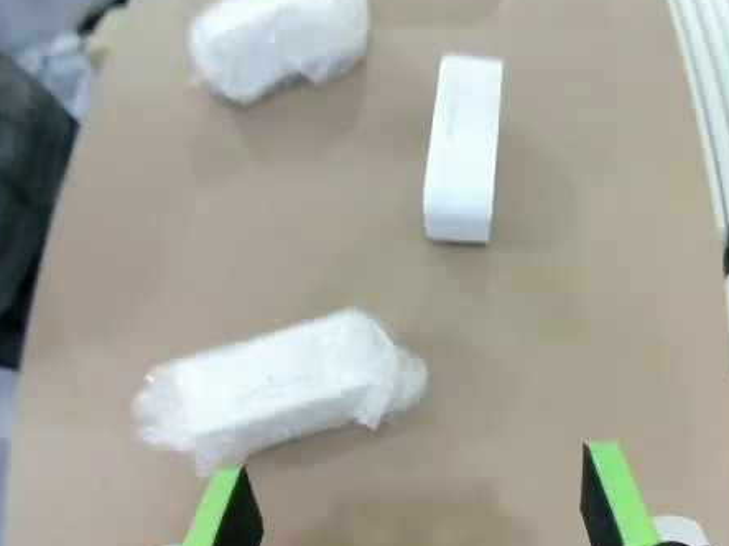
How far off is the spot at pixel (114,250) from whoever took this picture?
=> 50.1 centimeters
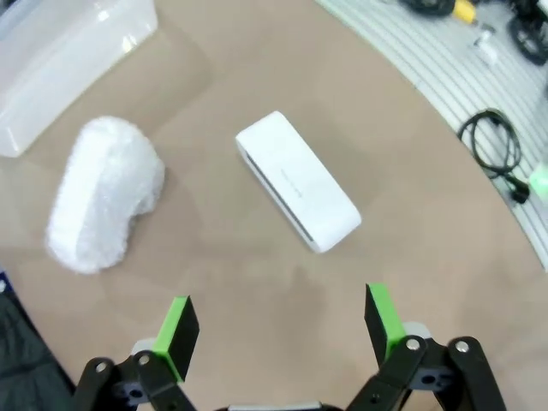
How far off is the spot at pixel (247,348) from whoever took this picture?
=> 31.7 centimeters
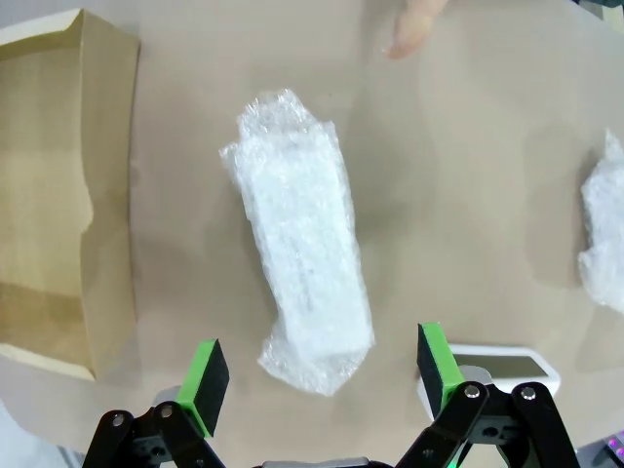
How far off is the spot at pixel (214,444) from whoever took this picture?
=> 33.4 centimeters
